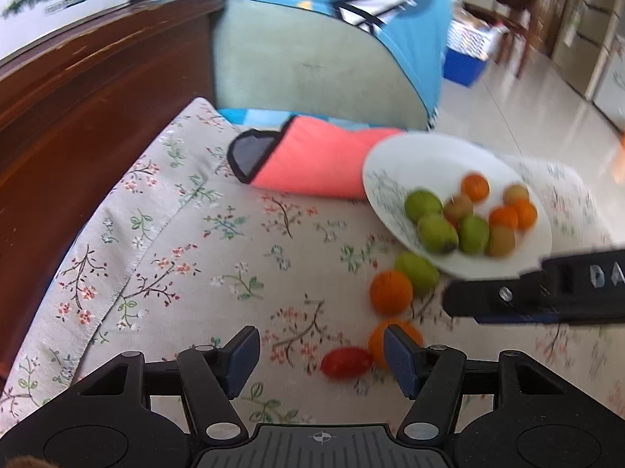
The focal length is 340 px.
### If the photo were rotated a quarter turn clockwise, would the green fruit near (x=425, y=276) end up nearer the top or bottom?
bottom

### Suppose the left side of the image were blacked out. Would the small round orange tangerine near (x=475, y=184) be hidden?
no

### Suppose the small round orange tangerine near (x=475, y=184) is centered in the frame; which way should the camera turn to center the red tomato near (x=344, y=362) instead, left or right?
left

